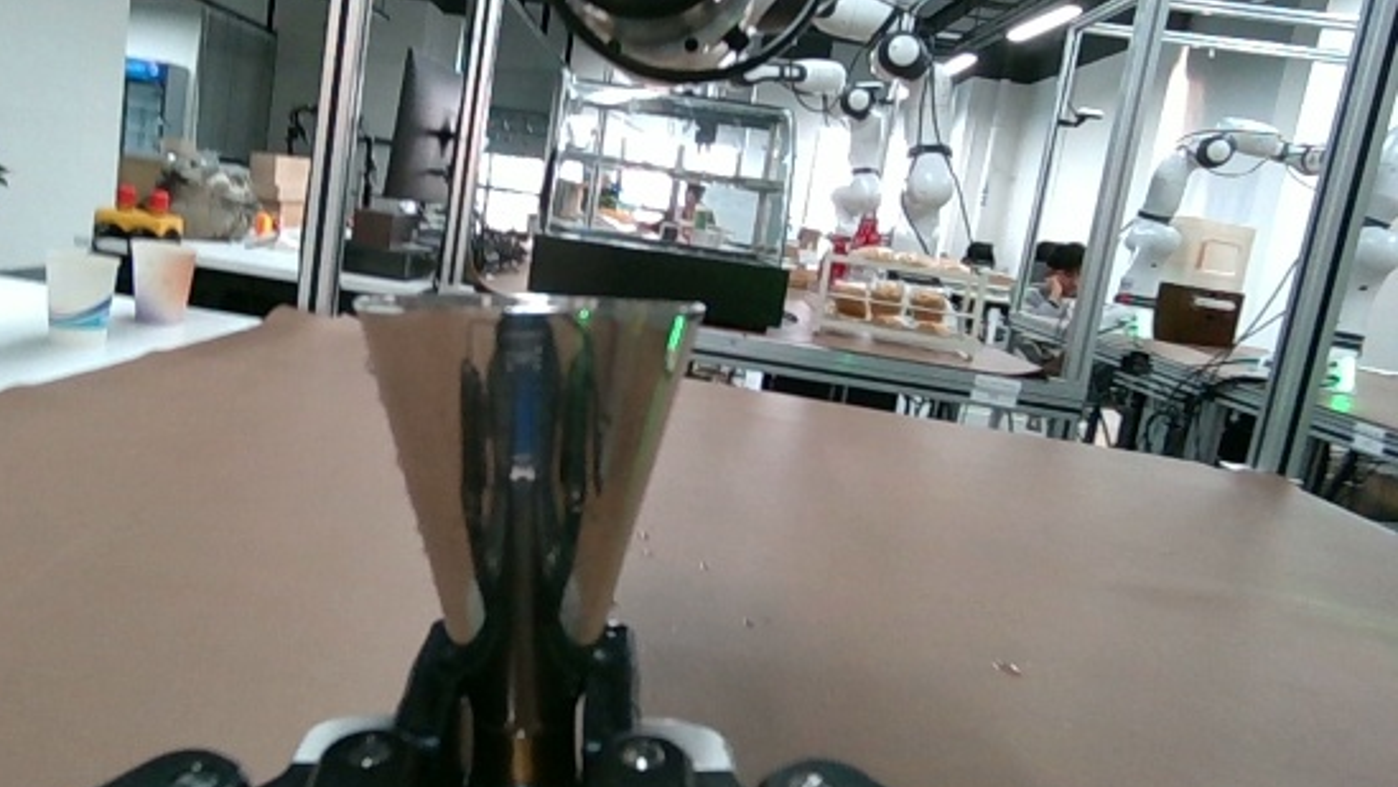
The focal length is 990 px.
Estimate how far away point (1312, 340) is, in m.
1.105
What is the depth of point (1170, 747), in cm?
43.3
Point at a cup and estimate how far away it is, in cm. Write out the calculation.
Location: (82, 278)
Edge pixels: (50, 294), (110, 302)
Size in pixels = sqrt((110 - 50)**2 + (302 - 294)**2) = 61 px
Physical size ~ 5.5 cm
Distance from the camera = focal length * physical size / size in pixels = 990 * 5.5 / 61 = 89.3 cm
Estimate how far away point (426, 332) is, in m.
0.108
